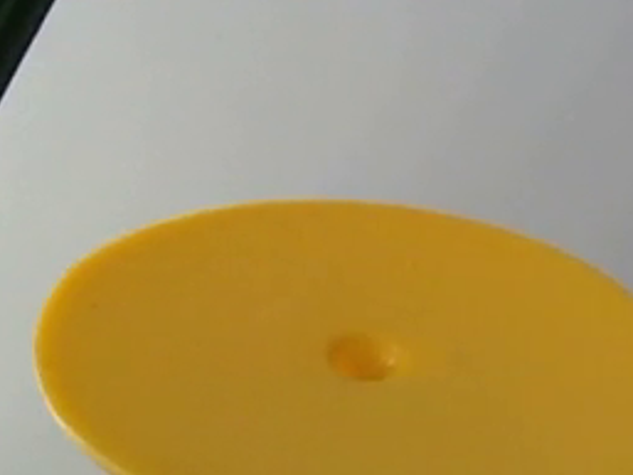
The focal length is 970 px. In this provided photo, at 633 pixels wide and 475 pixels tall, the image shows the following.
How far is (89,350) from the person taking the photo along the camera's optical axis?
109 mm

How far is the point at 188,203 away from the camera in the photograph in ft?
2.54

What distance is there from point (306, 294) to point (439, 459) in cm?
3.5

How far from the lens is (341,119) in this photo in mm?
742

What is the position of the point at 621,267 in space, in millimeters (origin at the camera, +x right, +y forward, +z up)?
(222, 699, -22)

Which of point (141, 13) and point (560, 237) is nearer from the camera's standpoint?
point (560, 237)

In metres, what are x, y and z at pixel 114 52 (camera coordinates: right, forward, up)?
(-0.155, 0.782, 0.139)

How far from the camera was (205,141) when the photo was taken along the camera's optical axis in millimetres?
768

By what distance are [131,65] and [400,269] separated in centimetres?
68.0

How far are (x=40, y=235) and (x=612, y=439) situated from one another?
75.5 centimetres

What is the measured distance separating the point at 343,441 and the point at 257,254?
0.134 feet

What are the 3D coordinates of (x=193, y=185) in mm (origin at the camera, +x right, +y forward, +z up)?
(-95, 773, 38)

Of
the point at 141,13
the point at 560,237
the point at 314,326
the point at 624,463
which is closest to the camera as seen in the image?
the point at 624,463

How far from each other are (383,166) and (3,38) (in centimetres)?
224.5

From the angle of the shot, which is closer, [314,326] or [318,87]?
[314,326]

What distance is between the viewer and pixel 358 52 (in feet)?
2.41

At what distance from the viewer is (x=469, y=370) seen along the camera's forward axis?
110mm

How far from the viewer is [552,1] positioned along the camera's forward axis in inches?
27.57

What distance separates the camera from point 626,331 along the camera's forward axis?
117 mm

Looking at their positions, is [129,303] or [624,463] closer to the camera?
[624,463]

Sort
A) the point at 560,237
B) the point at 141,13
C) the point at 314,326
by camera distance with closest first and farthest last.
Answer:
the point at 314,326, the point at 560,237, the point at 141,13

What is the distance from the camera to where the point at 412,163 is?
0.73 m

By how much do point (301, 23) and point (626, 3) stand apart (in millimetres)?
231
